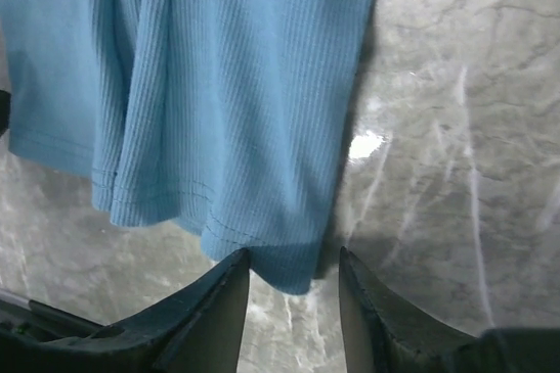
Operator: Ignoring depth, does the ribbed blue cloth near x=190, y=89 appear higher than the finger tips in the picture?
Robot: Yes.
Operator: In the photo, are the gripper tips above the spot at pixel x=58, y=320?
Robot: Yes.
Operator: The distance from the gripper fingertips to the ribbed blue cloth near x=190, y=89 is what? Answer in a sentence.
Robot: Measured from the fingertips, the ribbed blue cloth is 0.075 m away.
